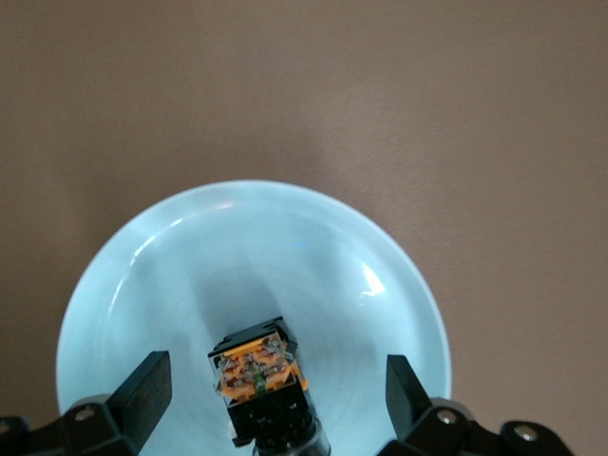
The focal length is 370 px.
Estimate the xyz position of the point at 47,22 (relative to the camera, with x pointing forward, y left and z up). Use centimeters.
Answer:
(18.7, 13.3, 10.7)

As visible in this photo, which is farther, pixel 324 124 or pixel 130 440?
pixel 324 124

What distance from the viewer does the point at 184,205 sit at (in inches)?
6.97

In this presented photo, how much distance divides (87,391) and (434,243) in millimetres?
185

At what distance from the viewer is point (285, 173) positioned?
7.35 inches

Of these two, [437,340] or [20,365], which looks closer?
[437,340]

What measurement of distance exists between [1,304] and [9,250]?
0.029 meters

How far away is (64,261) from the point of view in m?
0.191

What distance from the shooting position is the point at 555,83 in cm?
18.2

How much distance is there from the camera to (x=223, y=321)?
18.3 centimetres

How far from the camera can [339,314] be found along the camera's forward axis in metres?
0.182

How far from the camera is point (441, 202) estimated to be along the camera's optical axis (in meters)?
0.185

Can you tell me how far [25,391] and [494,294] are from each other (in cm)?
25.1

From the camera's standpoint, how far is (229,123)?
0.187m

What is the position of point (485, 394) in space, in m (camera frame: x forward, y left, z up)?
(0.188, -0.093, -0.085)

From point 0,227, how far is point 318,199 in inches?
6.63

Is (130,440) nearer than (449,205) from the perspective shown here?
Yes

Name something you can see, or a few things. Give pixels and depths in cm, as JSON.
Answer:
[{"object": "orange switch", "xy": [261, 380], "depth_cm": 15.3}, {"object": "blue plate", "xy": [190, 275], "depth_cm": 18.3}]
